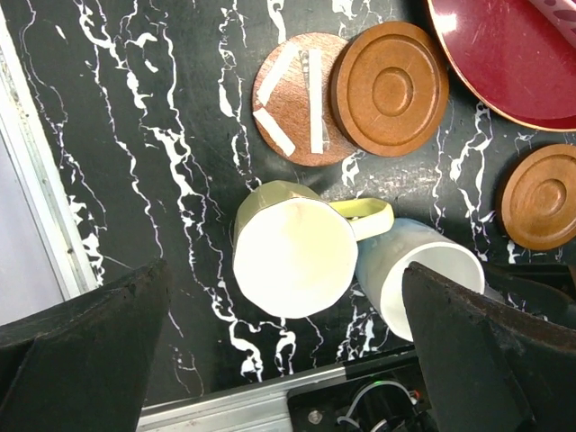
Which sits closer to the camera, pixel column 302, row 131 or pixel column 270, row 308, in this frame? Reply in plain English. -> It looks like pixel column 270, row 308 is nearer.
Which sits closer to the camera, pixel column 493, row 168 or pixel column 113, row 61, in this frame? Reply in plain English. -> It looks like pixel column 113, row 61 is nearer.
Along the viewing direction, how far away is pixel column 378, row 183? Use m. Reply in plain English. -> 0.368m, roughly.
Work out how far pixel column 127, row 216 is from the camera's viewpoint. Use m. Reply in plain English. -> The depth is 0.344m.
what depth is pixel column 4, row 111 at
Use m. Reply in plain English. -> It's 0.317m away.
